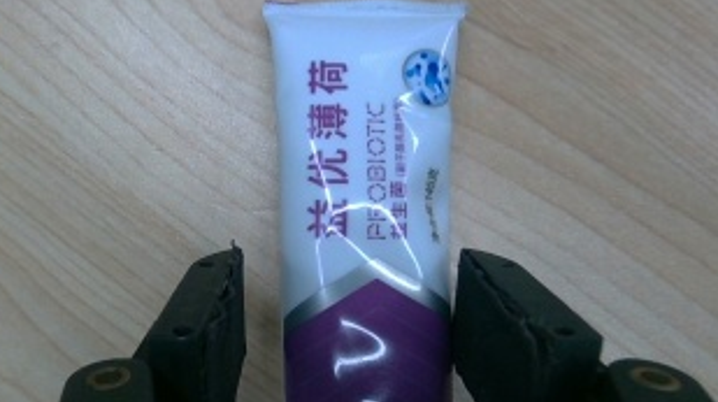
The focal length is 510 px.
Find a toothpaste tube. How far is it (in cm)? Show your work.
Location: (365, 52)
Endpoints: (284, 267), (447, 267)
Size in pixels = 447 - 284 = 163 px
Actual size ≈ 3.2 cm
Depth = focal length × actual size / size in pixels = 510 × 3.2 / 163 = 10.0 cm
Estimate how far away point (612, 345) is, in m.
0.117
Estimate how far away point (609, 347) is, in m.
0.117
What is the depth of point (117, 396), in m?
0.064
